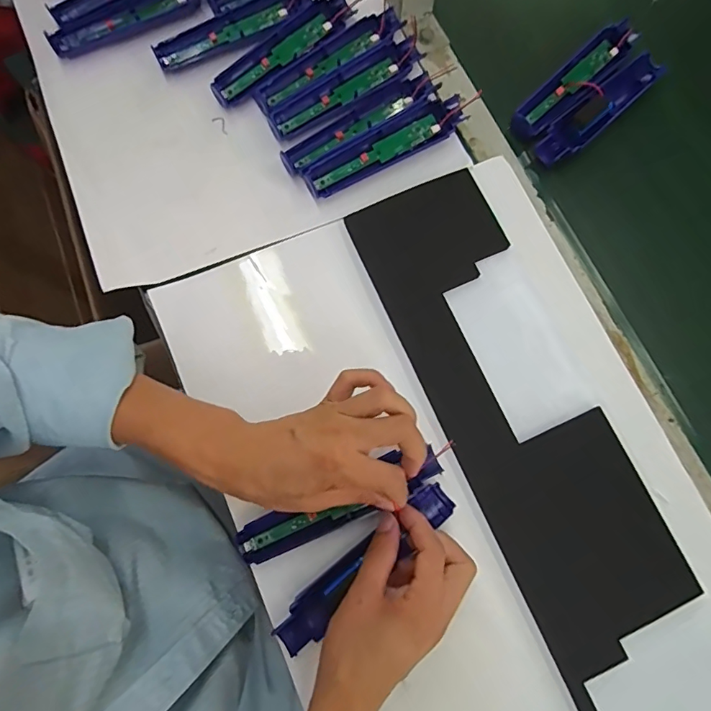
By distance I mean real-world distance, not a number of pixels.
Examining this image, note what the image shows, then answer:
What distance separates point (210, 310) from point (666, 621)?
47.7 centimetres

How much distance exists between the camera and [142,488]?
0.479 metres

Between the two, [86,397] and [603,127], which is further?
[603,127]

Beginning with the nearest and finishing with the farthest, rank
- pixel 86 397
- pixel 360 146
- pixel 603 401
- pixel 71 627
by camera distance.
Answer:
pixel 71 627, pixel 86 397, pixel 603 401, pixel 360 146

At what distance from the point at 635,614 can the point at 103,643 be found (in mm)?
396

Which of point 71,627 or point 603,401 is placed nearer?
point 71,627

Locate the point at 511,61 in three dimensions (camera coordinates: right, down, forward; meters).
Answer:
(0.284, -0.535, 0.867)

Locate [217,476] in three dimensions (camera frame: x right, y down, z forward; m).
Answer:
(-0.094, 0.082, 0.327)

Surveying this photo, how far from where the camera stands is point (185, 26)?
1.620 feet

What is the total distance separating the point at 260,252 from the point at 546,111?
1.096 ft

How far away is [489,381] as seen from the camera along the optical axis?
0.434 metres

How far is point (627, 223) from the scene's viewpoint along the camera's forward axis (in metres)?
0.508

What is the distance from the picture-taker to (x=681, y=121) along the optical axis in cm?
48.3

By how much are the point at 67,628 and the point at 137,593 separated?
107mm

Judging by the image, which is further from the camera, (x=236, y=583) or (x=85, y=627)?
(x=236, y=583)

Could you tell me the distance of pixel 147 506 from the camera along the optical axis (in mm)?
469

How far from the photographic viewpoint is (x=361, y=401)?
0.334 metres

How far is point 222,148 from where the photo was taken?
1.568 ft

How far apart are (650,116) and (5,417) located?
0.633m

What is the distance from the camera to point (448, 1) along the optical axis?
2.674ft

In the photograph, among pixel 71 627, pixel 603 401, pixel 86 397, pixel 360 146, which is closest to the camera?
pixel 71 627

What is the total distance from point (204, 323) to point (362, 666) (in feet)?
1.075

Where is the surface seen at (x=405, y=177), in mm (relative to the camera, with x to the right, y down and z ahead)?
(49, -173, 465)
